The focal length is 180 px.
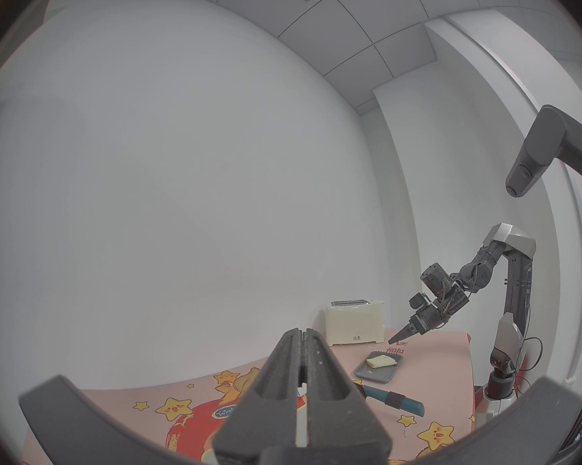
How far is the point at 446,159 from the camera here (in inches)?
44.29

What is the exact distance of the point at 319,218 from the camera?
878mm

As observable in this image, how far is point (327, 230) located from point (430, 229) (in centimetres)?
97.6

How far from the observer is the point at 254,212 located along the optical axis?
0.625 m

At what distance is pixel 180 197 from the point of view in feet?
1.507

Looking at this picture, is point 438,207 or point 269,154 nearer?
point 269,154

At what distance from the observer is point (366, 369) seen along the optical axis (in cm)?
38.7

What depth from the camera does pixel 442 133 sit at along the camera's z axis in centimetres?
114.2

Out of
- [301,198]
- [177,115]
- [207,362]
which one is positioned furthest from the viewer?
[301,198]

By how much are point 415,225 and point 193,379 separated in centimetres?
167.3

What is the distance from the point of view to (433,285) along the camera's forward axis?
12.65 inches

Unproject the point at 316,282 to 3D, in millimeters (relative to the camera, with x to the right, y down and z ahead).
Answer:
(116, 225, 771)

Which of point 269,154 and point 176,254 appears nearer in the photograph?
point 176,254

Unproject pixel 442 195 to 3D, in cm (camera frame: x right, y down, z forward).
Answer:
(122.6, -32.4, 114.0)

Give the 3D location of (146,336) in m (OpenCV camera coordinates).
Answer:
(-0.362, 0.251, 0.320)

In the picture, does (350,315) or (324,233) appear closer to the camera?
(350,315)

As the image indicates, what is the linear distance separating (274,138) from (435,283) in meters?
0.823

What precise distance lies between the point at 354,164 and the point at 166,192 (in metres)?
1.338

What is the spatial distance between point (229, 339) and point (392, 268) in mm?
1507

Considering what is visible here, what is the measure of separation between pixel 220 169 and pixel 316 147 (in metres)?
0.660

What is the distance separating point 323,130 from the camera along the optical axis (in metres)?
1.126

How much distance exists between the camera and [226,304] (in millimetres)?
488

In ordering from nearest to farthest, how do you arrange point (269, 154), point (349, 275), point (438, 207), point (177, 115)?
point (177, 115) < point (269, 154) < point (349, 275) < point (438, 207)
